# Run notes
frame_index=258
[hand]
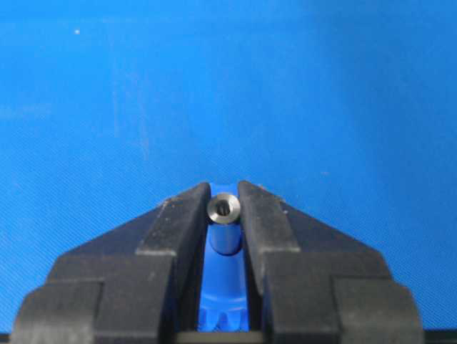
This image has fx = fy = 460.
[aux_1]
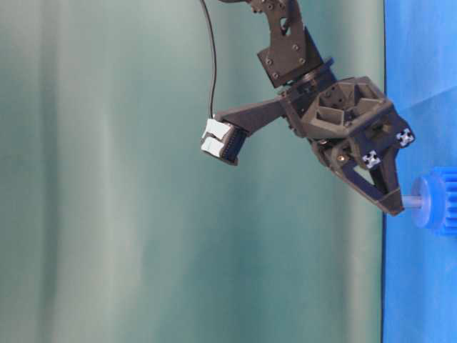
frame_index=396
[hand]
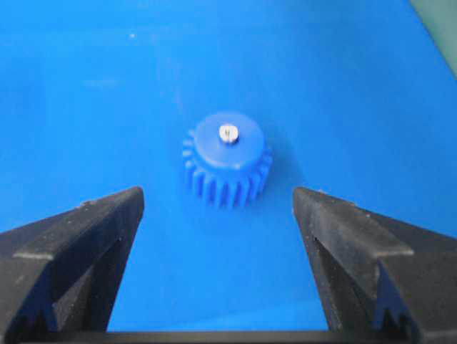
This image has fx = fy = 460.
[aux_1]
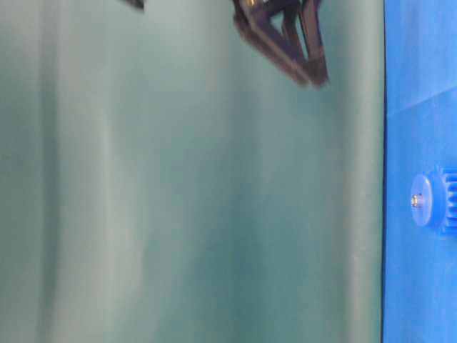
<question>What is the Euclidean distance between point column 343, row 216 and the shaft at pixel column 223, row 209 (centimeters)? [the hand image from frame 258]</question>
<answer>Roughly 13.1 centimeters</answer>
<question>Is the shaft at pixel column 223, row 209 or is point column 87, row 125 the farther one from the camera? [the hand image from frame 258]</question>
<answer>Point column 87, row 125</answer>
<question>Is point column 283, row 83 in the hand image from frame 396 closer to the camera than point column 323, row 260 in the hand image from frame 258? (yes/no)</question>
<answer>No</answer>
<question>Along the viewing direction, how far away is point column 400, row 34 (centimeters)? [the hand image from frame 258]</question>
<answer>Roughly 31.7 centimeters</answer>
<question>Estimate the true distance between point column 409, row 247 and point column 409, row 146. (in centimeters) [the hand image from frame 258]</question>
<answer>Roughly 6.5 centimeters</answer>
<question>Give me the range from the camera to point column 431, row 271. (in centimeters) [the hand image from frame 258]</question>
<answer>Roughly 23.8 centimeters</answer>
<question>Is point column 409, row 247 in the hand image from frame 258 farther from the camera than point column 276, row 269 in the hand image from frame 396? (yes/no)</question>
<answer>No</answer>
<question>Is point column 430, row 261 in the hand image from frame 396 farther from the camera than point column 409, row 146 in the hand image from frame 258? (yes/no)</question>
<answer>No</answer>
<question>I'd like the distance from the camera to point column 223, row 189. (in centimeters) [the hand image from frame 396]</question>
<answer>Roughly 32.0 centimeters</answer>
